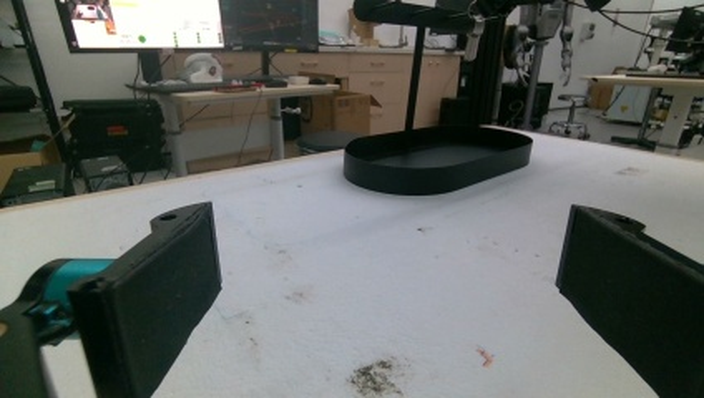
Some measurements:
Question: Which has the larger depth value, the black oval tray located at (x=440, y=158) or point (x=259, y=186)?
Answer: black oval tray located at (x=440, y=158)

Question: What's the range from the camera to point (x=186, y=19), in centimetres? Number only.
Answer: 151.4

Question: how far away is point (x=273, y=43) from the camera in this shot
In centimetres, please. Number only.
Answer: 173.9

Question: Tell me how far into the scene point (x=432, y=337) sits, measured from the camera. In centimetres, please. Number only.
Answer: 18.6

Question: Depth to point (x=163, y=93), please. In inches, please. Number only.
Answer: 55.2

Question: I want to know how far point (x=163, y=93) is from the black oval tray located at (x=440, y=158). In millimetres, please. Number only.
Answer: 1290

